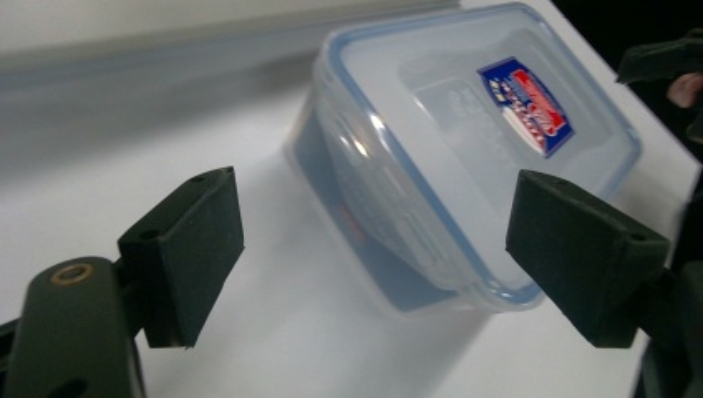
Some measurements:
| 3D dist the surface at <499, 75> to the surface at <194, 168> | 149 millimeters |
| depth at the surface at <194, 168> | 160 millimeters |
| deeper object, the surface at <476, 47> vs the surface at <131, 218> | the surface at <476, 47> |
